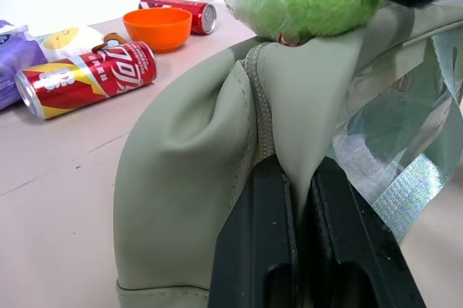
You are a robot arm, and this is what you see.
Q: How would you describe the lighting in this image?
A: Bright and fairly even.
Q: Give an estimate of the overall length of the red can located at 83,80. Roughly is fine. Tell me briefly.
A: Judging from the image, the red can located at 83,80 is about 6 inches long.
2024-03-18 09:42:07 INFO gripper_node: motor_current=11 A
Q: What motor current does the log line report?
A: The log line reports a motor current of 11 A.
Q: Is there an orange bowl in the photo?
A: Yes, an orange bowl is visible in the photo.
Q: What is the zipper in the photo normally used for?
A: A zipper is normally used for opening and closing an item such as a bag.
